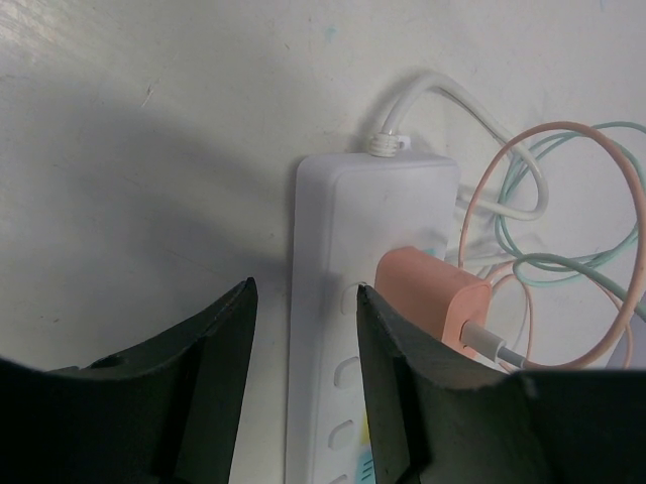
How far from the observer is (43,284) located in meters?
0.14

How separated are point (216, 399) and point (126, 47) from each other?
11.4 centimetres

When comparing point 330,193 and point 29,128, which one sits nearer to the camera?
point 29,128

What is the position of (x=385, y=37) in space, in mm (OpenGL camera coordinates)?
(30, 98, -185)

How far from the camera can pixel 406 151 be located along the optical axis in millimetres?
201

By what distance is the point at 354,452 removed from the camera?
0.735ft

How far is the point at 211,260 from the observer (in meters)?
0.17

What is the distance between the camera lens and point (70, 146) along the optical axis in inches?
5.03

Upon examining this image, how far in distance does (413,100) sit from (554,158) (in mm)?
184

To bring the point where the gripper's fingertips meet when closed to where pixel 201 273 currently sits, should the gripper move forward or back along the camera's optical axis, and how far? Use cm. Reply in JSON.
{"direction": "forward", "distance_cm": 2.0}

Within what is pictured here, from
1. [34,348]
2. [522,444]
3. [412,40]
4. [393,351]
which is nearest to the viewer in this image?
[522,444]

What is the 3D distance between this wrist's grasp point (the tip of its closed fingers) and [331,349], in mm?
47

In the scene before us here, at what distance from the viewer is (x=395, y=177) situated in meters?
0.17

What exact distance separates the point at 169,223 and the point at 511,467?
14.4cm

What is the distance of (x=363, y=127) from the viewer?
195mm

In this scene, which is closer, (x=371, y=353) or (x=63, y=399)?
(x=63, y=399)

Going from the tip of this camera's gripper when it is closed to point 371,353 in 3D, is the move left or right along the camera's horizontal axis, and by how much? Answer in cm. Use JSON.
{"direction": "right", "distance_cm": 1.9}

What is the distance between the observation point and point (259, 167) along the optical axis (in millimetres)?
169

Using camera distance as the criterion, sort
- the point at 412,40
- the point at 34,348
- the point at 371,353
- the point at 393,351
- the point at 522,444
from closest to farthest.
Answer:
the point at 522,444 → the point at 393,351 → the point at 371,353 → the point at 34,348 → the point at 412,40

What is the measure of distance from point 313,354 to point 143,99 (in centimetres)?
12.6

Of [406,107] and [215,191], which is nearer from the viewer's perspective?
[215,191]

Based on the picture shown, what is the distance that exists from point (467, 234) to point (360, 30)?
0.526ft

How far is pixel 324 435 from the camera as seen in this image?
0.20 metres

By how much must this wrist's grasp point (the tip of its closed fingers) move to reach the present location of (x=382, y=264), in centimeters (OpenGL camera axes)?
(3.3, 0.9, -2.9)

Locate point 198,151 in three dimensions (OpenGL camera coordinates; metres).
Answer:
(-0.048, 0.036, -0.152)

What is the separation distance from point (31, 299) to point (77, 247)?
23 millimetres

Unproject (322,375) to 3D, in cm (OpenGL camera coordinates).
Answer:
(0.0, -6.2, -18.7)
